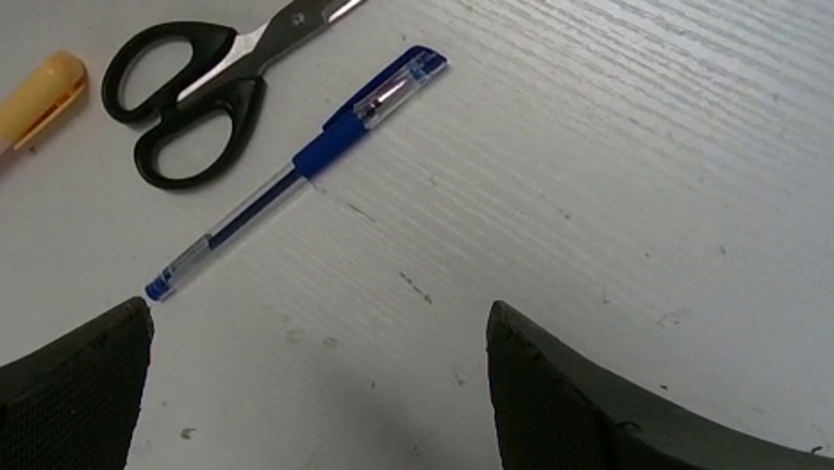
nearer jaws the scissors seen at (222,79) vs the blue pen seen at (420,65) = The blue pen
